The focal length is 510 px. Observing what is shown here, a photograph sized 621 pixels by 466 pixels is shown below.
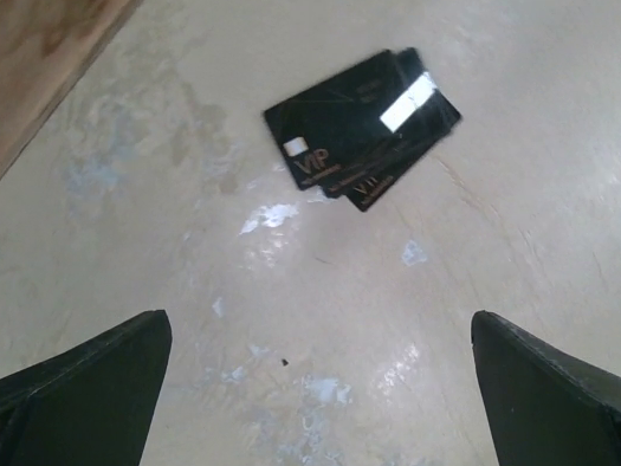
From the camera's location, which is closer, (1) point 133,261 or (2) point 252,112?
(2) point 252,112

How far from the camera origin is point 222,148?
32.7cm

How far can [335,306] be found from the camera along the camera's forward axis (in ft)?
1.094

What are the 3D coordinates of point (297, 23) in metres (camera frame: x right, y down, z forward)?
(-0.007, -0.127, 0.309)

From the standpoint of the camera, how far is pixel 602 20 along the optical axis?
0.937 ft

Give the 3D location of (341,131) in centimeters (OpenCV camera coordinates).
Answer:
(1.9, -6.1, 30.7)

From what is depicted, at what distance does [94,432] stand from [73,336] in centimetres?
28.5

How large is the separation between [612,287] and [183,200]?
0.280m

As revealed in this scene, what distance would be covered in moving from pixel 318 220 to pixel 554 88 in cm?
16.4

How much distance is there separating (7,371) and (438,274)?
0.310 meters

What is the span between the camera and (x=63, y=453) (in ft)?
0.307

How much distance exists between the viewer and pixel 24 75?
1.066 feet

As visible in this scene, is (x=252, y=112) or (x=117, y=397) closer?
(x=117, y=397)

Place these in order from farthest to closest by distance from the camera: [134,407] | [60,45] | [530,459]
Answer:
[60,45], [134,407], [530,459]

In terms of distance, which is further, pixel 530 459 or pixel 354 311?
pixel 354 311

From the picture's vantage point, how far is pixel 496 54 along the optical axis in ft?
0.972

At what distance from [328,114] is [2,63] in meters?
0.204

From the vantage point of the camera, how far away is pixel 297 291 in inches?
13.20

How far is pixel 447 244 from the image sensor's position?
318 mm

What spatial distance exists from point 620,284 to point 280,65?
25.3cm

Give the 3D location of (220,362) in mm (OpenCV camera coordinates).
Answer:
(-61, 88, 350)

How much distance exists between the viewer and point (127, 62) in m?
0.326

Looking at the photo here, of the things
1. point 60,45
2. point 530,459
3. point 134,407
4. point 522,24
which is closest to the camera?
point 530,459
